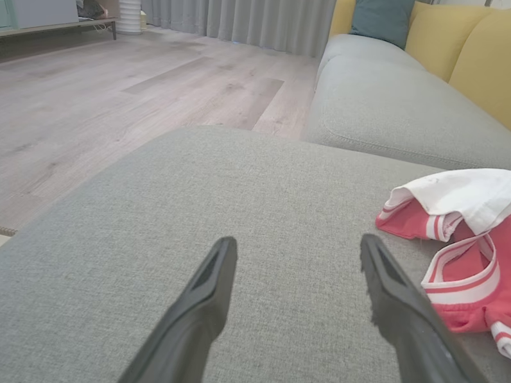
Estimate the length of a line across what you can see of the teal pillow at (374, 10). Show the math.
True size ≈ 42.7 cm
Opposite edges: (355, 6), (409, 19)
Size in pixels = √((409 − 355)² + (19 − 6)²) = 56 px
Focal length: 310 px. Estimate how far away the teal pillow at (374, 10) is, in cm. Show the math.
Depth = focal length × true size ÷ size in pixels = 310 × 42.7 ÷ 56 = 236.4 cm
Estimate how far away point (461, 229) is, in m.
0.28
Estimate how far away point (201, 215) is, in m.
0.29
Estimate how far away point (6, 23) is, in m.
1.60
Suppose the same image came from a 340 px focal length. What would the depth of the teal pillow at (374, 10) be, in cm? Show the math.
Depth = focal length × true size ÷ size in pixels = 340 × 42.7 ÷ 56 = 259.3 cm
